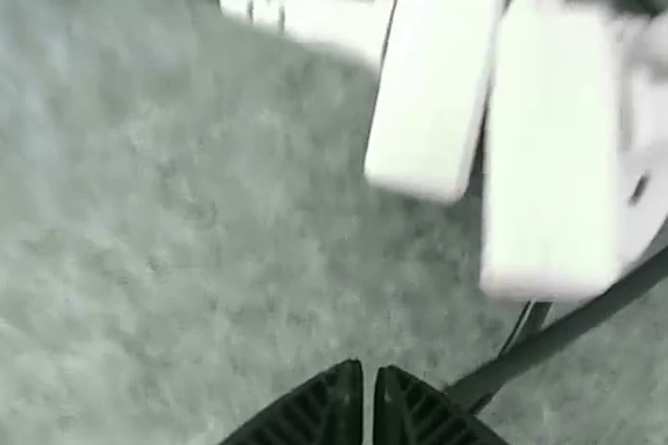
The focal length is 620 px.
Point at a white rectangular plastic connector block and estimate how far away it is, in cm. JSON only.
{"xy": [550, 197], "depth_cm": 10.1}
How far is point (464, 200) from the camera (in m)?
0.153
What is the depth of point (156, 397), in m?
0.162
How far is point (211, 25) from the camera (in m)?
0.146
